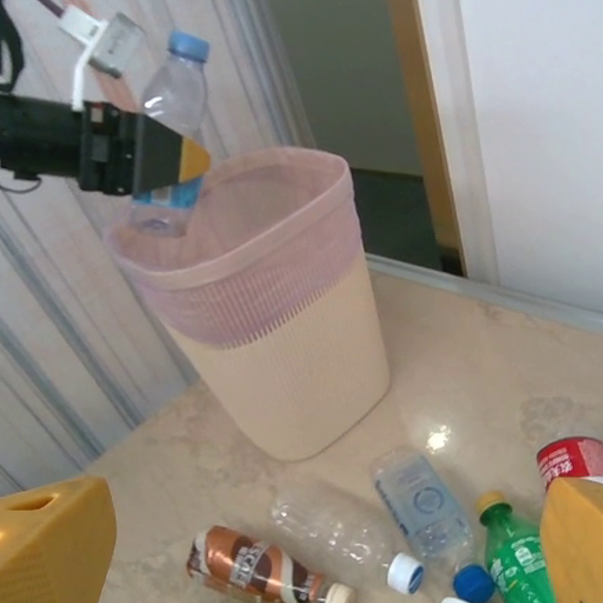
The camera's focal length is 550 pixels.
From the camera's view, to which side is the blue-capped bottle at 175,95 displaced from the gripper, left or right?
left

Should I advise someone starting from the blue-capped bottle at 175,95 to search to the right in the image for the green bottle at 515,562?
yes

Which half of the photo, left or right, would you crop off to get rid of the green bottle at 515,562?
right

